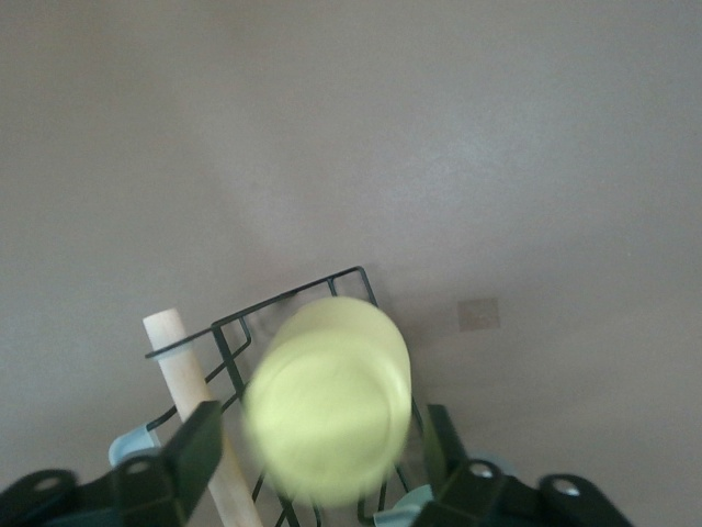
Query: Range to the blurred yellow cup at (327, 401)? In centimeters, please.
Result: 16.0
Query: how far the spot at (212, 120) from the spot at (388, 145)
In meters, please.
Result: 0.145
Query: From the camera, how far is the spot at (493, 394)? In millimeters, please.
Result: 322
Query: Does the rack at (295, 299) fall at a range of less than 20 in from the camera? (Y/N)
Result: Y.
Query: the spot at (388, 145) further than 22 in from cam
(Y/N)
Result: N.
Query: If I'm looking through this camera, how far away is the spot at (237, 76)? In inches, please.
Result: 13.3
